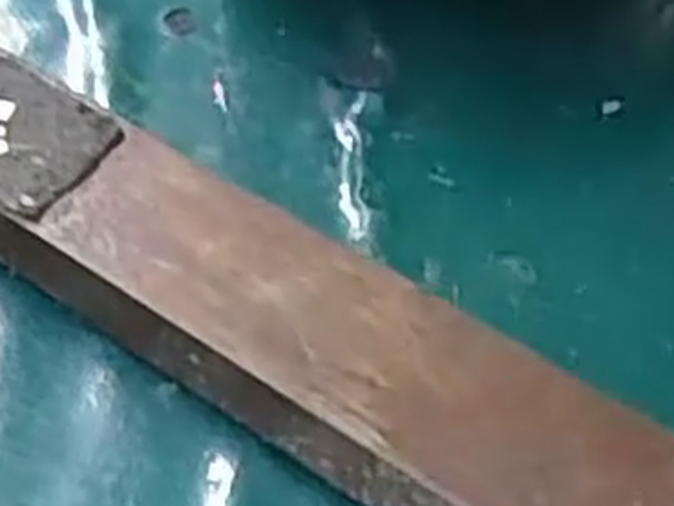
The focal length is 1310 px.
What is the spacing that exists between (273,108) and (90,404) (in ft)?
0.236

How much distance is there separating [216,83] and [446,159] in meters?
0.047

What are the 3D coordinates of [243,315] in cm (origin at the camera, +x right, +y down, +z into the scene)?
(-1.4, 0.9, 19.3)

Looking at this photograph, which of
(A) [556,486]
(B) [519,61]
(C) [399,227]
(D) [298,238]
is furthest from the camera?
(B) [519,61]

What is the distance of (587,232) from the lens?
0.226m

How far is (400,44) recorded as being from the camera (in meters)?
0.256

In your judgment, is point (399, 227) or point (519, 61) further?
point (519, 61)

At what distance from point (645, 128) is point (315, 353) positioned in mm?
87

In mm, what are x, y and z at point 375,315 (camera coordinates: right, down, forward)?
(6, 9, 193)

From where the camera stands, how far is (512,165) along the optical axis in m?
0.237

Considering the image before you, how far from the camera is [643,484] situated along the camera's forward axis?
0.575 feet

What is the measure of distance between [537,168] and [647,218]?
2.1 cm

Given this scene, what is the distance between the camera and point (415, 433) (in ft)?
0.590

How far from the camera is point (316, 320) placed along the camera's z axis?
0.631 feet

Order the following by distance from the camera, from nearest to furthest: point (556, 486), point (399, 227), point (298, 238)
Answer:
point (556, 486) < point (298, 238) < point (399, 227)

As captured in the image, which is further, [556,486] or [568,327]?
[568,327]

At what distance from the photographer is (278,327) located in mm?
191

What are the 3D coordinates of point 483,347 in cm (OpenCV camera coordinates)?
(2.1, 1.4, 19.0)

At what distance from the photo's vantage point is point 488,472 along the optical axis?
176 millimetres

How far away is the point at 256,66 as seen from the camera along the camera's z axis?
25.4 cm

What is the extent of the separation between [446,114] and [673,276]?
5.3 cm

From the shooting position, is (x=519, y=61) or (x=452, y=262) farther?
(x=519, y=61)
